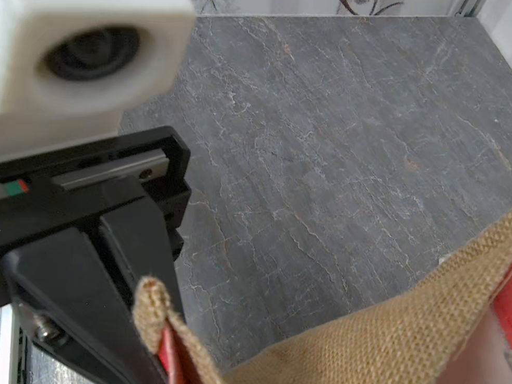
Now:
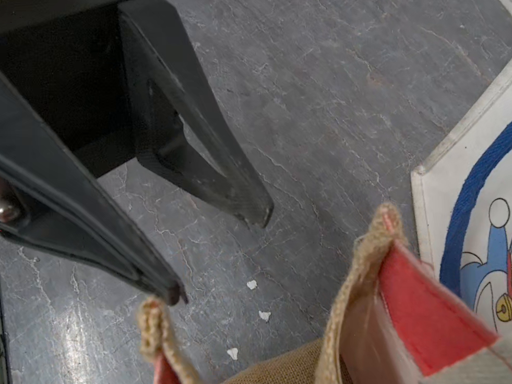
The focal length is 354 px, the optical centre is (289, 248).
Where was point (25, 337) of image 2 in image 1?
[48, 379]
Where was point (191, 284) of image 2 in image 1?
[217, 345]
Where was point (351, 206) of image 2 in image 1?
[379, 285]
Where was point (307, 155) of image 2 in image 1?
[341, 228]
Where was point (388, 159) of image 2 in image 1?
[417, 242]
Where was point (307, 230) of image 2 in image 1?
[334, 303]
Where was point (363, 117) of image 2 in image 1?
[397, 197]
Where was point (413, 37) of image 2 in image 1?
[449, 125]
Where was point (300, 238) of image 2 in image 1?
[327, 311]
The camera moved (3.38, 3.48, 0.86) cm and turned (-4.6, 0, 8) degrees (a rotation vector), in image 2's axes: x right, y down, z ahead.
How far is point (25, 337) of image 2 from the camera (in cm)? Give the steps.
Match in image 1: (48, 379)
Lens distortion: small, but non-square pixels can throw off triangulation
Estimated depth ≈ 29.8 cm
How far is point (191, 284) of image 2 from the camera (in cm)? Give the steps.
Match in image 1: (217, 345)
Lens distortion: small, but non-square pixels can throw off triangulation
Estimated depth ≈ 32.9 cm
